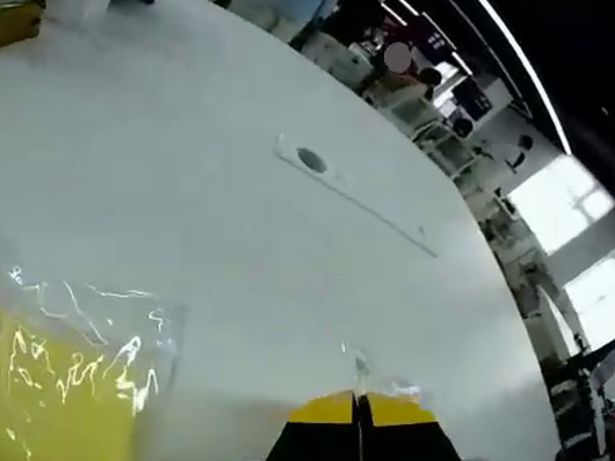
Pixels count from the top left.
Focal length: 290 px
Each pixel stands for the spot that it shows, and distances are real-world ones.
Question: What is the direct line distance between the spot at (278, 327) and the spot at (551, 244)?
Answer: 5.287 m

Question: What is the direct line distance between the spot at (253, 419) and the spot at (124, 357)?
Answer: 0.075 m

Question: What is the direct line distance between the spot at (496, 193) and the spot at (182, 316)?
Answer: 4.935 m

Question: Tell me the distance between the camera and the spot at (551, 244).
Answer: Approximately 3.547 m.

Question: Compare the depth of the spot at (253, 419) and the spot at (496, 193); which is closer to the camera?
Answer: The nearer one is the spot at (253, 419).

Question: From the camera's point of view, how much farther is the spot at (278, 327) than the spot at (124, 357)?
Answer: It's 0.069 m farther away.

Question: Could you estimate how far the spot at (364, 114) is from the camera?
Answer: 0.716 m or so.

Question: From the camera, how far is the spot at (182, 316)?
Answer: 0.144 m from the camera.

